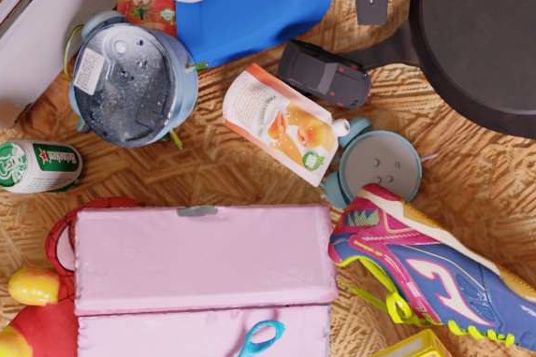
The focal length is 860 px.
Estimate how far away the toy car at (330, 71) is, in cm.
77.7
